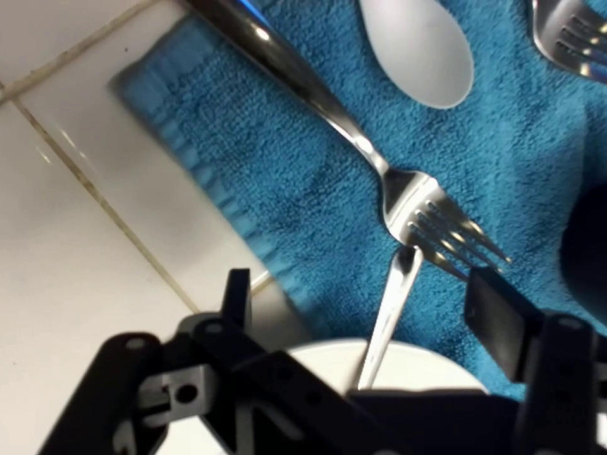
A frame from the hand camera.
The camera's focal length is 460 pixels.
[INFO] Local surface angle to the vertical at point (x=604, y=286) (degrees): 13°
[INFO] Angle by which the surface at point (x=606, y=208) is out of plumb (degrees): 11°
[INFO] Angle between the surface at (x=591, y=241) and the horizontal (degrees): 78°
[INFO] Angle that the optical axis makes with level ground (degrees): 67°
